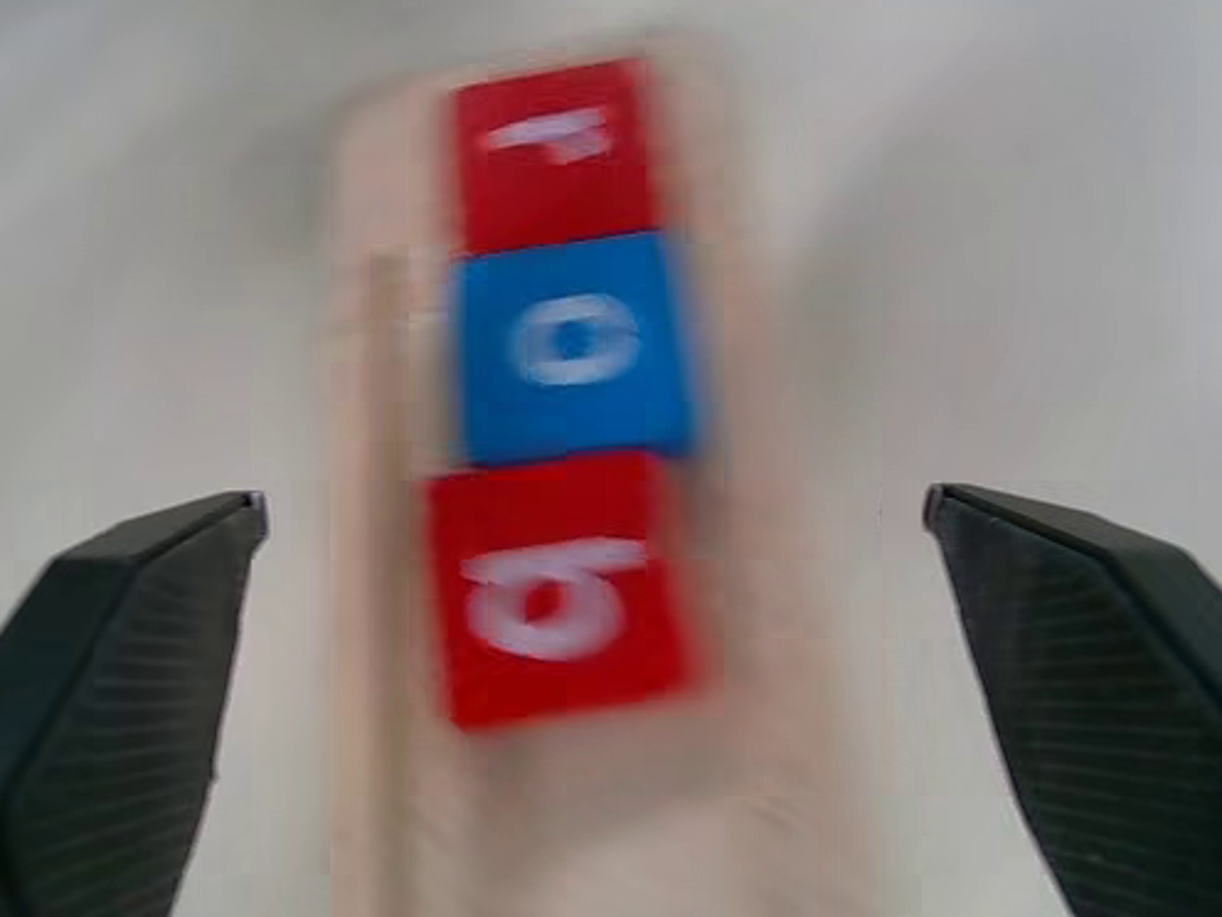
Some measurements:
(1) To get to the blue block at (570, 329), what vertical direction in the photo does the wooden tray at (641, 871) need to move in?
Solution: up
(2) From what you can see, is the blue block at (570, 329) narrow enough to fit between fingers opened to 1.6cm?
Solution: no
